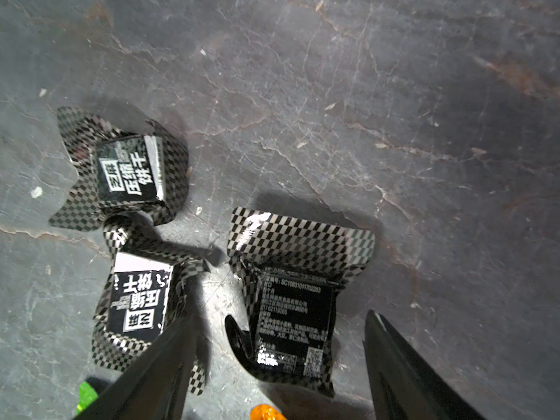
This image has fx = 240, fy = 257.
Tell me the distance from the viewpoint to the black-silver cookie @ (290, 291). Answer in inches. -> 4.4 inches
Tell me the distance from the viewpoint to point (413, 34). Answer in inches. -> 4.9 inches
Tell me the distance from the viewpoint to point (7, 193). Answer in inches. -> 5.8 inches
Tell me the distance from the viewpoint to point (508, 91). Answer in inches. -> 4.7 inches
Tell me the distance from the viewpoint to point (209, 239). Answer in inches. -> 5.3 inches
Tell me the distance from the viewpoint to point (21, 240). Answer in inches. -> 5.8 inches
